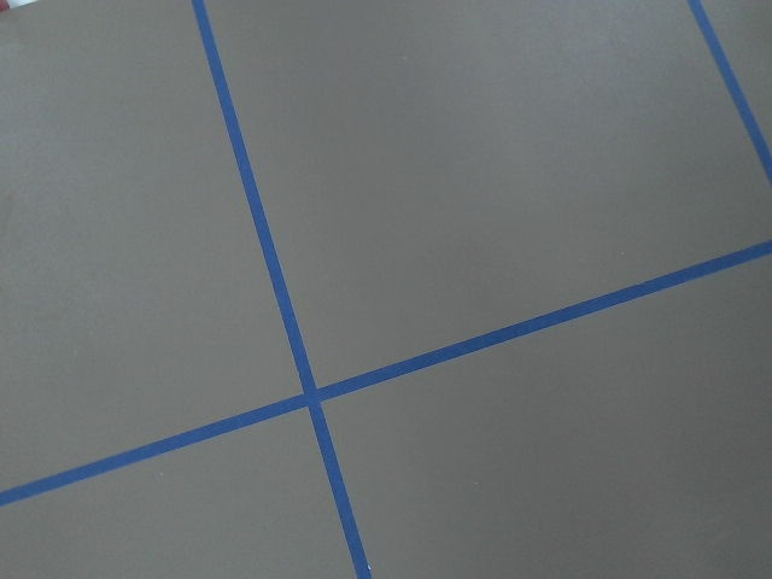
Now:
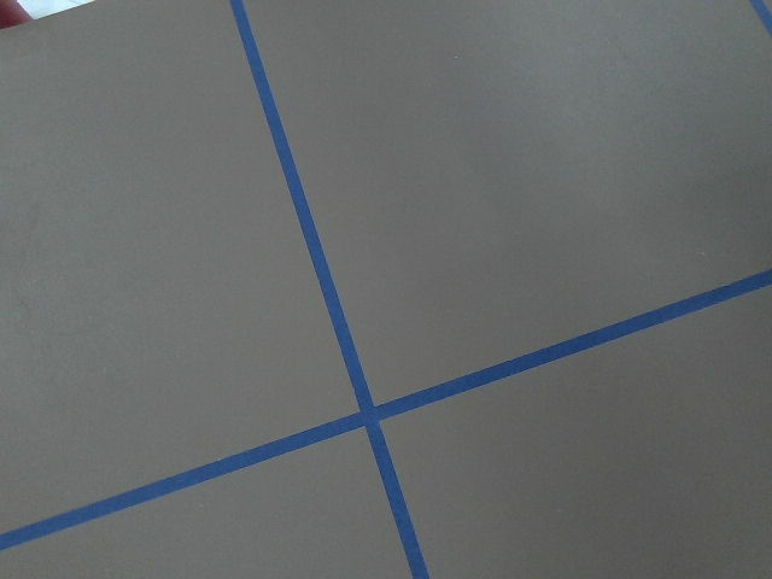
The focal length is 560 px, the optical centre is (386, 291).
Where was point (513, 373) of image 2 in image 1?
[442, 360]
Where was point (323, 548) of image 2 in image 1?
[269, 511]
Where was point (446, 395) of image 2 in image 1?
[382, 379]
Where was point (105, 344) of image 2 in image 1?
[75, 328]
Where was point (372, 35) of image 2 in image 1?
[324, 34]
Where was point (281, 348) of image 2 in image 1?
[234, 334]
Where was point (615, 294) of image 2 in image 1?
[539, 290]
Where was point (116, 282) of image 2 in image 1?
[84, 271]
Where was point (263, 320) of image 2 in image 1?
[218, 308]
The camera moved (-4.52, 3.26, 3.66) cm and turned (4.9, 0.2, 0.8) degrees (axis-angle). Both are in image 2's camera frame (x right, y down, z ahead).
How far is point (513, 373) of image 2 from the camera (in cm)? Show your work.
Match in image 1: (442, 360)
Lens distortion: small
Without the rotation = (442, 360) rotated by (-4.9, -0.2, -0.8) degrees = (442, 408)
Disparity in x = 442 - 513 = -71 px
Pixels from centre = 442 - 386 = 56 px
Depth = (focal length * move right - pixels from centre * move ahead) / disparity = (560 * (-4.52) - 56 * 3.66) / (-71) = (-2531.2 - 204.96) / (-71) = -2736.16 / (-71) = 38.5 cm
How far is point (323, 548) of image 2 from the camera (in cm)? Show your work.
Match in image 1: (269, 511)
Lens distortion: small
Without the rotation = (269, 511) rotated by (-4.9, -0.2, -0.8) degrees = (266, 570)
Disparity in x = 266 - 323 = -57 px
Pixels from centre = 266 - 386 = -120 px
Depth = (focal length * move right - pixels from centre * move ahead) / disparity = (560 * (-4.52) - (-120) * 3.66) / (-57) = (-2531.2 - (-439.2)) / (-57) = -2092 / (-57) = 36.7 cm
